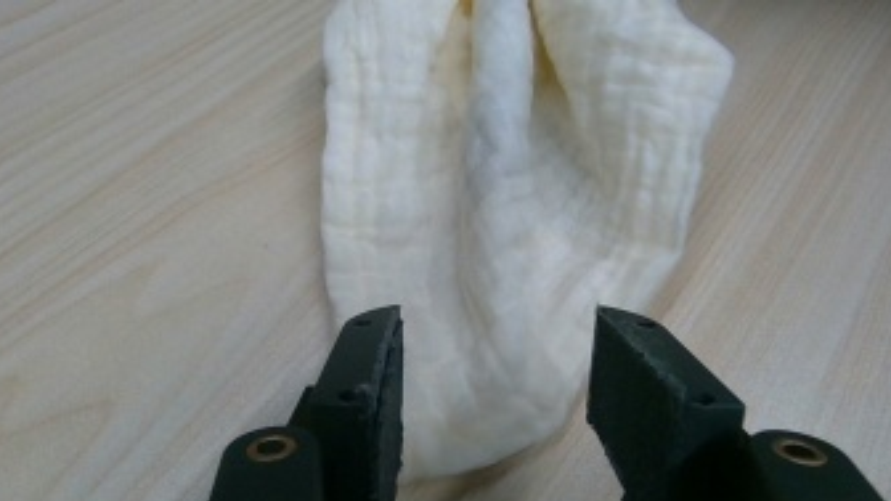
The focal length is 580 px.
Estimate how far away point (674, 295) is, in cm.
15.3
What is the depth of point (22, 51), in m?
0.18
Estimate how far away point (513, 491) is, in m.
0.13
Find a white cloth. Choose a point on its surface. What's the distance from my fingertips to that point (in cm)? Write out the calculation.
Where the fingertips would meet: pixel (497, 356), depth ≈ 11.4 cm
White cloth: pixel (505, 91), depth ≈ 14.7 cm
Ahead = object depth - fingertip depth = 14.7 - 11.4 = 3.3 cm
Right of the fingertips ≈ 0.5 cm
Down from the fingertips ≈ -6.6 cm
Straight-line distance = √(ahead² + right² + down²) = √(3.3² + 0.5² + (-6.6)²) = 7.4 cm
